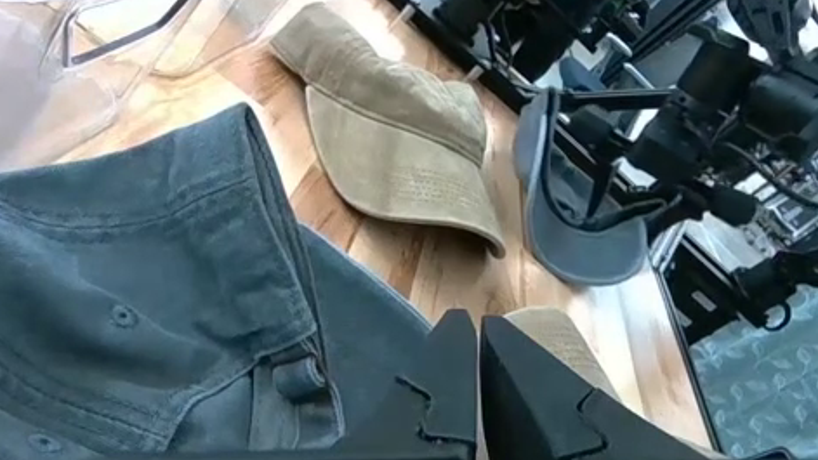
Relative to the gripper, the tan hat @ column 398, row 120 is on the left.
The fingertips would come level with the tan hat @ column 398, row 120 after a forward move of 12.9 inches.
